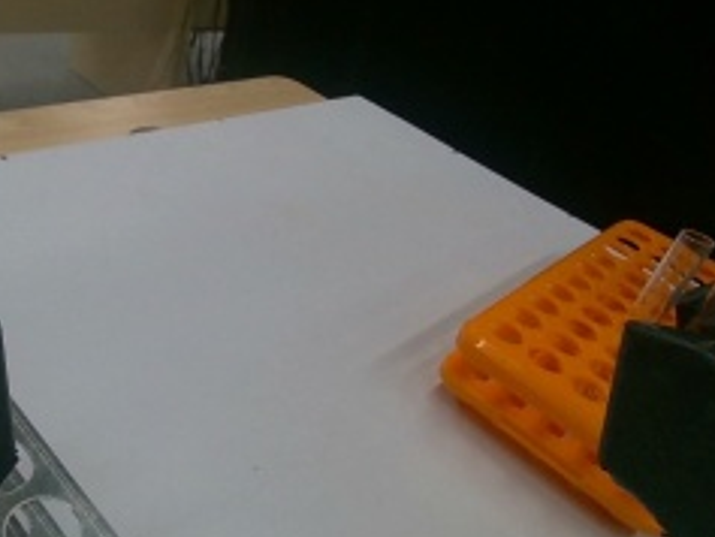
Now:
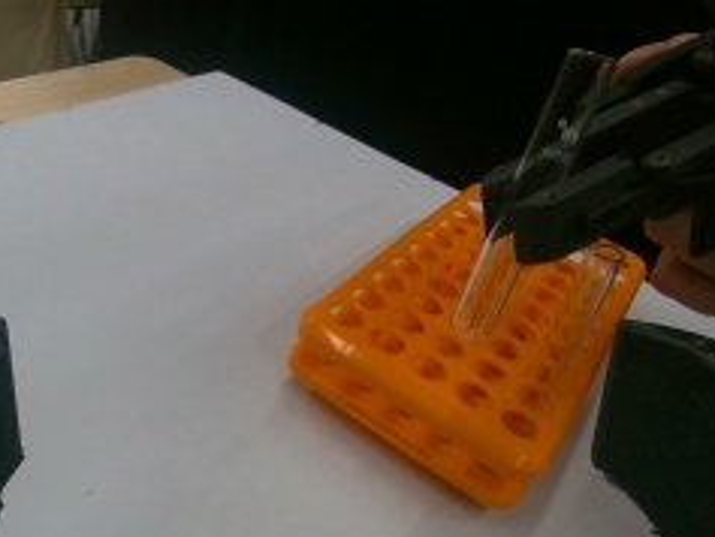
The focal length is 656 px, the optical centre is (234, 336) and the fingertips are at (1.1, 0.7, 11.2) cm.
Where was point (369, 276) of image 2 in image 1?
[524, 296]
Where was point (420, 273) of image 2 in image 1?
[574, 299]
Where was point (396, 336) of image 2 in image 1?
[553, 355]
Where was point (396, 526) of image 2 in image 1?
out of view
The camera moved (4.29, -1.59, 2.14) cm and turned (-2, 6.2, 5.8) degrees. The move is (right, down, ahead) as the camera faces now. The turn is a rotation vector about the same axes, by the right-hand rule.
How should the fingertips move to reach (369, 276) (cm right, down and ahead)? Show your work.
Match in image 1: (524, 296)
Lens distortion: small
With the camera's turn undone = (524, 296) rotated by (2, -6.2, -5.8) degrees = (437, 250)
Shift in x = 437 - 369 = 68 px
Pixels from centre = 437 - 234 = 203 px
Depth = (focal length × move right - pixels from centre × move ahead) / shift = (656 × 4.29 - 203 × 2.14) / 68 = (2814.24 - 434.42) / 68 = 2379.82 / 68 = 35.0 cm
Right of the camera = (x - centre x) × depth / focal length = (369 - 234) × 35.0 / 656 = 7.2 cm
Down from the camera = (y - centre y) × depth / focal length = (276 - 336) × 35.0 / 656 = -3.2 cm
From the fingertips = (right, down, depth) - fingertips = (7.2, -3.2, 35.0) - (1.1, 0.7, 11.2) = (6.1, -3.9, 23.8) cm
Between the fingers? no
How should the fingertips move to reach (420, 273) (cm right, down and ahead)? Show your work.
Match in image 1: (574, 299)
Lens distortion: small
With the camera's turn undone = (574, 299) rotated by (2, -6.2, -5.8) degrees = (483, 249)
Shift in x = 483 - 420 = 63 px
Pixels from centre = 483 - 234 = 249 px
Depth = (focal length × move right - pixels from centre × move ahead) / shift = (656 × 4.29 - 249 × 2.14) / 63 = (2814.24 - 532.86) / 63 = 2281.38 / 63 = 36.2 cm
Right of the camera = (x - centre x) × depth / focal length = (420 - 234) × 36.2 / 656 = 10.3 cm
Down from the camera = (y - centre y) × depth / focal length = (273 - 336) × 36.2 / 656 = -3.5 cm
From the fingertips = (right, down, depth) - fingertips = (10.3, -3.5, 36.2) - (1.1, 0.7, 11.2) = (9.2, -4.2, 25.0) cm
Between the fingers? no
